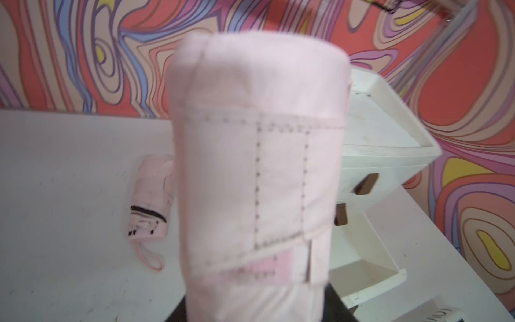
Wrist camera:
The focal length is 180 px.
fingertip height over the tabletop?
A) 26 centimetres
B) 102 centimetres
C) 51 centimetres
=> A
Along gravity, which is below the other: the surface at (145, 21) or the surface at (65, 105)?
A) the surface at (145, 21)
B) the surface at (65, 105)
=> B
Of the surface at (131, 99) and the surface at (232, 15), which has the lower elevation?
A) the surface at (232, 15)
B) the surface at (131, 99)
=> B
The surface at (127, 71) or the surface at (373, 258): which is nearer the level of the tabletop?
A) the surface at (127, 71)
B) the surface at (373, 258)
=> B
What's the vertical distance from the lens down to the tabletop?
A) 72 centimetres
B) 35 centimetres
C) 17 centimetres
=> B
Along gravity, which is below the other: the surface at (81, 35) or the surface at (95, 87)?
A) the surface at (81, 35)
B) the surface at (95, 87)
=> B
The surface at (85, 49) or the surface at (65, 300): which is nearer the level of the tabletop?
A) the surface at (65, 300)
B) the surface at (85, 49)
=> A
